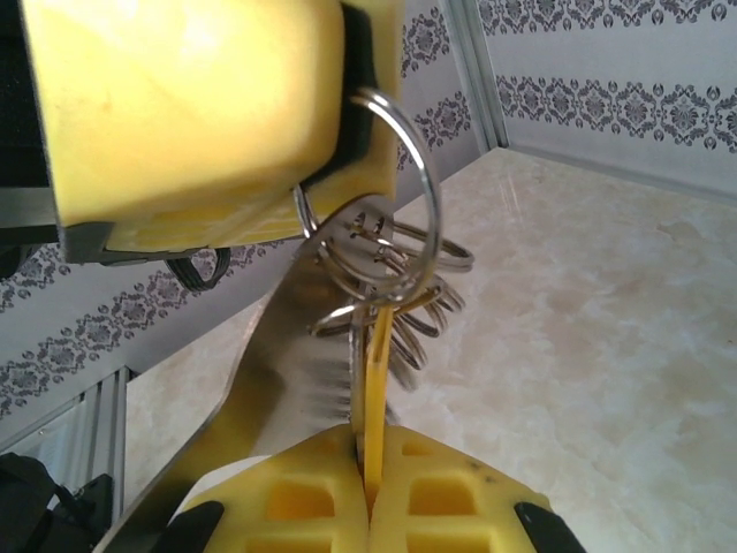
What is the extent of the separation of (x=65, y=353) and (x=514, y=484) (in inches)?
29.96

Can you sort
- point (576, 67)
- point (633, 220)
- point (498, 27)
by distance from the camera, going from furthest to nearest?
1. point (498, 27)
2. point (576, 67)
3. point (633, 220)

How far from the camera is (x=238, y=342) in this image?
634 millimetres

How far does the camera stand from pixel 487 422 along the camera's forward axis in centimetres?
39.2

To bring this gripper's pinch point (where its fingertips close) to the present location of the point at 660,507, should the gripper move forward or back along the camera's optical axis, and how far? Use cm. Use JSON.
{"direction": "forward", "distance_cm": 20.3}

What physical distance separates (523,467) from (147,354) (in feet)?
1.96

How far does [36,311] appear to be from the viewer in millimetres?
623

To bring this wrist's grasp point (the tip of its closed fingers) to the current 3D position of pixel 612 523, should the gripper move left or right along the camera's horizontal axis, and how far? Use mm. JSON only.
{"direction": "right", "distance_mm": 162}

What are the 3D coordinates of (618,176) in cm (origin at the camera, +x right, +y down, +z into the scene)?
(33.5, -14.0, 60.1)

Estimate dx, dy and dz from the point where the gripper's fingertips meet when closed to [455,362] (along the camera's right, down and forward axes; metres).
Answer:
(0.087, 0.046, 0.364)

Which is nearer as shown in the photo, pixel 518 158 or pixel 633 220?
pixel 633 220

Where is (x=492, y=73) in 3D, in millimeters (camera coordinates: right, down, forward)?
(202, -340, 735)

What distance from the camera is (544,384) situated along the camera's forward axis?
39.8 centimetres

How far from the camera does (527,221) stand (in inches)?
22.95

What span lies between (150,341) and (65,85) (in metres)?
0.74

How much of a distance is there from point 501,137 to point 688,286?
0.47 m

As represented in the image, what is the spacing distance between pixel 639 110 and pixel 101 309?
30.26 inches

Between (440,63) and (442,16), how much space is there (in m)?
0.07

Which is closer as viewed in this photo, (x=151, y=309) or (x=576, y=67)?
(x=576, y=67)

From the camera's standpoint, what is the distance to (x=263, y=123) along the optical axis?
4.4 cm

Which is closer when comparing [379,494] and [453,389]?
[379,494]

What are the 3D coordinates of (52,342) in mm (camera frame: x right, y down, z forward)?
(-457, 89, 648)

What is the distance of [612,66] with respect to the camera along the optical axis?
0.54 m

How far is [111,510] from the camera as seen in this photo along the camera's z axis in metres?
0.49

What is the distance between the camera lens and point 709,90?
0.46 metres

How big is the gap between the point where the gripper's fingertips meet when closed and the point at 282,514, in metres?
0.03

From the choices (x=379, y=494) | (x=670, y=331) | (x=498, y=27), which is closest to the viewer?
(x=379, y=494)
